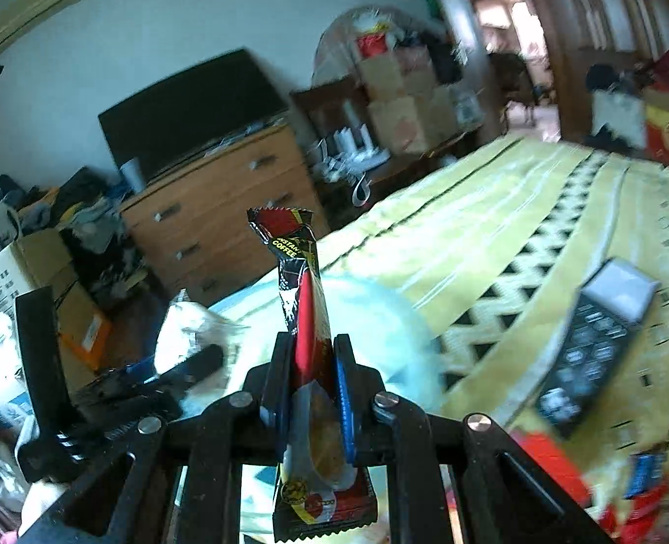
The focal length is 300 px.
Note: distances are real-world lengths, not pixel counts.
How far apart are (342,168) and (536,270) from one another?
1.080 metres

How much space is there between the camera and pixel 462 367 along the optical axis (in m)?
0.373

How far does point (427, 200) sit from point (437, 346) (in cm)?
46.0

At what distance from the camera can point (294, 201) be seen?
1253 mm

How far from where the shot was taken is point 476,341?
399 mm

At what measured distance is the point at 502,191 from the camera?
0.694 metres

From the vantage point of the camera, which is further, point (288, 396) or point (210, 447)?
point (288, 396)

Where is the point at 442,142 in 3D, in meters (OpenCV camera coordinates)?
(0.629, -0.729, 1.529)

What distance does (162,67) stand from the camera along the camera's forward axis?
1.051m

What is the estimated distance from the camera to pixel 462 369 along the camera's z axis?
0.370m

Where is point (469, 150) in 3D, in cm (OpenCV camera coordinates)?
(90.8, -79.4, 174.1)

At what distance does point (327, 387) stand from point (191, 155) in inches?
50.65

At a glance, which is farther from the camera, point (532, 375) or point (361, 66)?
point (361, 66)

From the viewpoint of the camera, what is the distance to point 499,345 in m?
0.379

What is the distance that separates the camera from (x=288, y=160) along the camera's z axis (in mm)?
1178

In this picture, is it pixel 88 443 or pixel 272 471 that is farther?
pixel 272 471

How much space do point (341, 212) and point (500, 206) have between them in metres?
0.930
